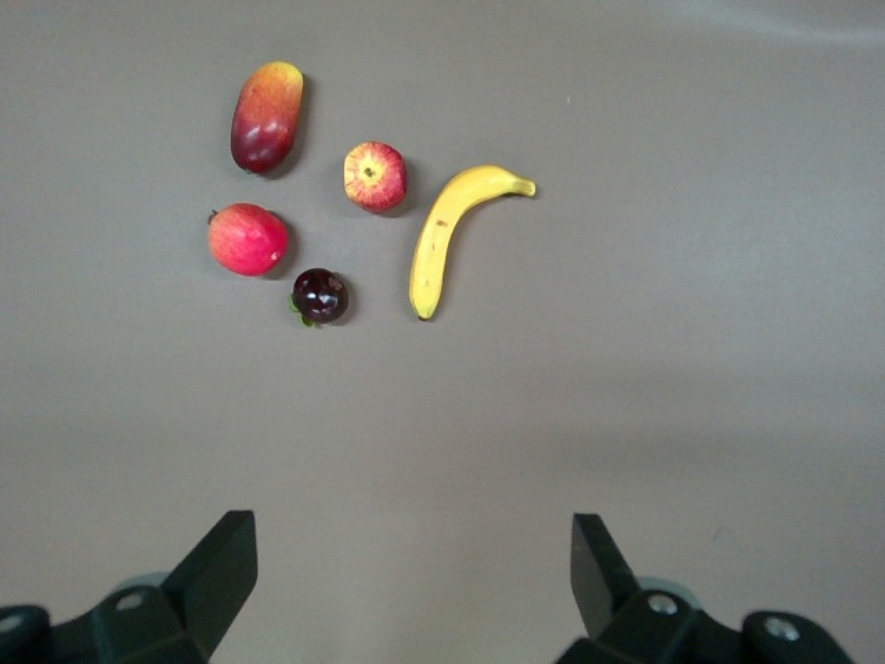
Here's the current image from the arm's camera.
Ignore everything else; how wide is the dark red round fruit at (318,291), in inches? 2.3 inches
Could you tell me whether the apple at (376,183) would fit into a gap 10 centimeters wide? yes
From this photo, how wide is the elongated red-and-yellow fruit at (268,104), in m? 0.064 meters
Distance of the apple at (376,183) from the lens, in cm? 54.9 centimeters
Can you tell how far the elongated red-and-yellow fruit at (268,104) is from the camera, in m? 0.555 meters
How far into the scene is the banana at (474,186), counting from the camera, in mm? 572 millimeters
